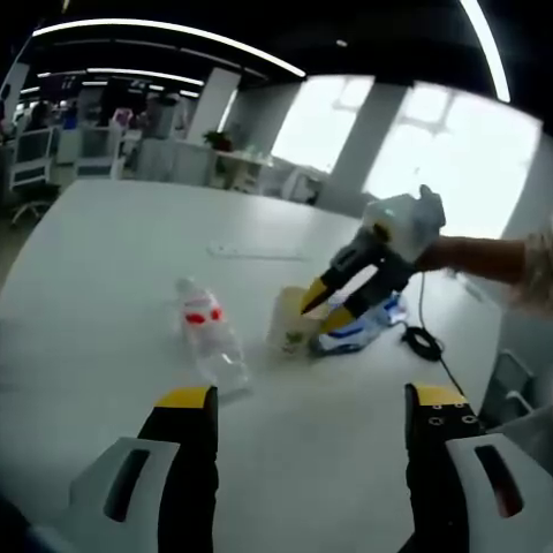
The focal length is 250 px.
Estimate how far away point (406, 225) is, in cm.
21.9
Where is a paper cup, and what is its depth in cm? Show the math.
Location: (290, 328)
Edges: (273, 311), (316, 333)
Size in the image = √((316 − 273)² + (333 − 311)²) = 48 px
Physical size ≈ 6.2 cm
Depth = focal length × physical size / size in the image = 250 × 6.2 / 48 = 32.3 cm
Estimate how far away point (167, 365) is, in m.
0.240
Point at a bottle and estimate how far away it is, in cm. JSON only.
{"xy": [211, 339], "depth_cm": 25.1}
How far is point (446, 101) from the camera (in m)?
1.889
